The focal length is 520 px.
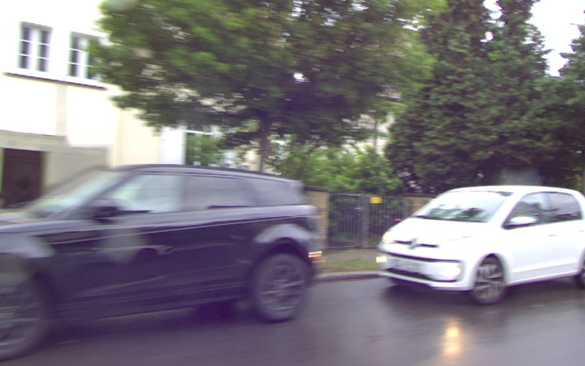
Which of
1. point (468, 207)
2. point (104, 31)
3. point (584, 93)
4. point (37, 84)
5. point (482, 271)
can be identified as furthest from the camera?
point (584, 93)

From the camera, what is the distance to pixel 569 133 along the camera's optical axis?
15.5 metres

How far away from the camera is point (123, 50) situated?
324 inches

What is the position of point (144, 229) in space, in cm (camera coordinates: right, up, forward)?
(-141, -43, 494)

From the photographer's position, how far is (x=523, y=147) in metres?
14.9

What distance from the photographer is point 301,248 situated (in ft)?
19.1

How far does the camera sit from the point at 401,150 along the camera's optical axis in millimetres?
17250

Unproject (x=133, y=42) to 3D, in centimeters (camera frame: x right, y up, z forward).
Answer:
(-235, 199, 757)

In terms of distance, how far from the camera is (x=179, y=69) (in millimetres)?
8059

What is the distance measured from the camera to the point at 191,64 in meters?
7.26

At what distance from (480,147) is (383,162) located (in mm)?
3790

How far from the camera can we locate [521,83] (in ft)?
50.7

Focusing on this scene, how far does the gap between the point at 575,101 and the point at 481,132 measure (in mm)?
2398

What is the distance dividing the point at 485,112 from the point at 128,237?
12456 millimetres

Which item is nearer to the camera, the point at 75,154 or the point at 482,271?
the point at 482,271

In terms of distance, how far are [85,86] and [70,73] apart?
168cm

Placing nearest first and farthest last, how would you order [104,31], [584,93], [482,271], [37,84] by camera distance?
1. [482,271]
2. [104,31]
3. [37,84]
4. [584,93]

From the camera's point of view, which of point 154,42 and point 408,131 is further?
point 408,131

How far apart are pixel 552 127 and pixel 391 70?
1038 centimetres

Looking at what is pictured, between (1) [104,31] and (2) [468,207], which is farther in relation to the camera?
(2) [468,207]

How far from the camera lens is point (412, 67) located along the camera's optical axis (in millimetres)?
9062

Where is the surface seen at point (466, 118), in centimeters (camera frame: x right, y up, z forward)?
(506, 181, 1540)

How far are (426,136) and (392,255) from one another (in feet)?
31.4
